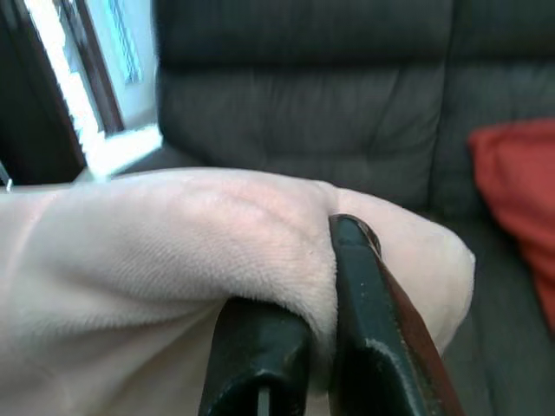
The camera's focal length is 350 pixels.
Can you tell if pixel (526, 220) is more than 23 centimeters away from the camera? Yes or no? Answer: Yes.
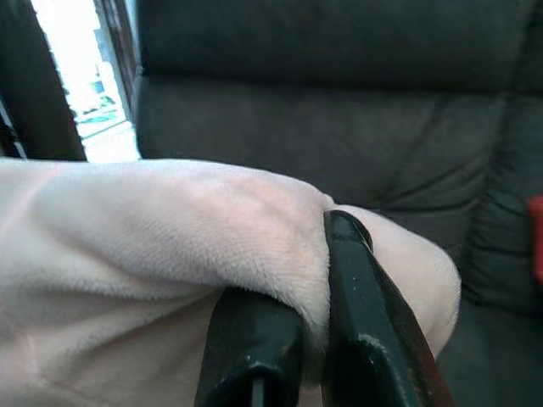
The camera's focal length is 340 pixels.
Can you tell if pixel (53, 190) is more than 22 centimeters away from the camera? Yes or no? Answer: No.
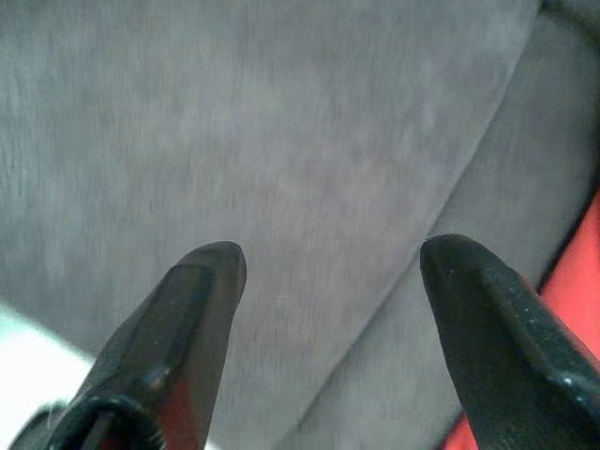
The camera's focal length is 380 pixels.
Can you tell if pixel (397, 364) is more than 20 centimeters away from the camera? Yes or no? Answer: Yes.
